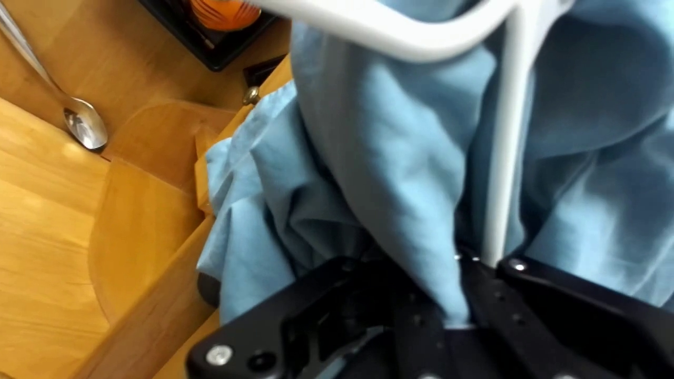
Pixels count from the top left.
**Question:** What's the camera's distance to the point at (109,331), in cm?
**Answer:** About 23.5 cm.

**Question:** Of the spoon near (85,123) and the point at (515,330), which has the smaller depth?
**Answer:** The point at (515,330).

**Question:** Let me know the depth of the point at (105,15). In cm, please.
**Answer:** About 44.7 cm.

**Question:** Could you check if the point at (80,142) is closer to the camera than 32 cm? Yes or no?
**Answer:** No.

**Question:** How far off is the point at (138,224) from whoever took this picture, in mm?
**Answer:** About 446 mm.

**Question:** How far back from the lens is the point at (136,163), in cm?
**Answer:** About 53.1 cm.

